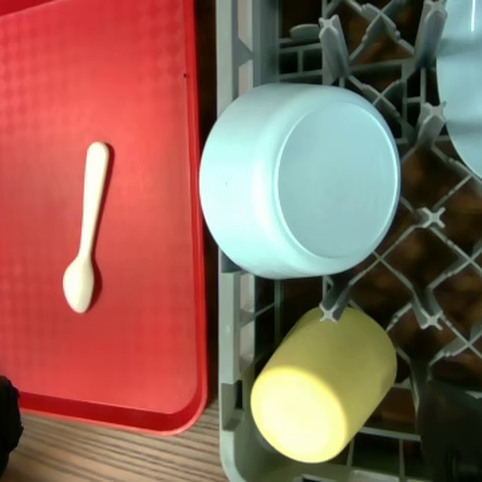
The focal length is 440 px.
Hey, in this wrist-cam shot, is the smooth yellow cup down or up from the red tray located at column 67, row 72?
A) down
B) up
A) down
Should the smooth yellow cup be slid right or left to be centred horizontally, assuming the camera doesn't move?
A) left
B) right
A) left
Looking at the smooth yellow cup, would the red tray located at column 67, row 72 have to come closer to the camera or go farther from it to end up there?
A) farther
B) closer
B) closer
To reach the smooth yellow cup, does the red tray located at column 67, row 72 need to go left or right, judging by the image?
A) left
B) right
B) right
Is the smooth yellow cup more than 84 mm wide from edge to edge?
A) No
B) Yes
A) No
